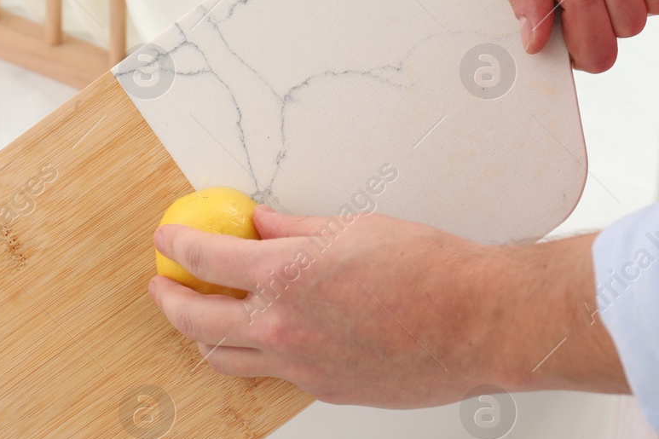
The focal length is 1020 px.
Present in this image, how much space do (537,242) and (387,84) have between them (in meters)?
0.14

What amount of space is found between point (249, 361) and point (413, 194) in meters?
0.15

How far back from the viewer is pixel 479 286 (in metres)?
0.50

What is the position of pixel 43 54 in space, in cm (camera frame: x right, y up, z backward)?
(-33, 19, -118)

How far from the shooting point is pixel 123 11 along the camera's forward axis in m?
1.09

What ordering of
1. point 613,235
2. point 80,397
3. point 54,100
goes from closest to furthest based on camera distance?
point 613,235
point 80,397
point 54,100

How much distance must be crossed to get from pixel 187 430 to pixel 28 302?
13 centimetres

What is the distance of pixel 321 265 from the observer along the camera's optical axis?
539mm

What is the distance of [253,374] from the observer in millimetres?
596

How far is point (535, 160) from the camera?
64cm

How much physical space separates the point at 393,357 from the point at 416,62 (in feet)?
0.66

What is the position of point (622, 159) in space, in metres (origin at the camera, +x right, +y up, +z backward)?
(0.32, 0.06, -1.11)

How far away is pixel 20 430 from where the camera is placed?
63 cm

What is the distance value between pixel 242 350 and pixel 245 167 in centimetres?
12

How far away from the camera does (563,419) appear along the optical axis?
74 cm

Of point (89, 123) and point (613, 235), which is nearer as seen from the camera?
point (613, 235)

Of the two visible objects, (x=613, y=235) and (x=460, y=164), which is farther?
(x=460, y=164)

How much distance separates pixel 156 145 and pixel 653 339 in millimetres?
340

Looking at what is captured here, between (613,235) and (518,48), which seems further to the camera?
(518,48)

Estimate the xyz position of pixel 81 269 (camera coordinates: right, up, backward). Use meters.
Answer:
(-0.15, -0.03, -0.64)

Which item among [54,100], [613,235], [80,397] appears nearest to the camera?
[613,235]

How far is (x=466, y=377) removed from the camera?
0.52 meters

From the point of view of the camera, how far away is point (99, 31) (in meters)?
1.14
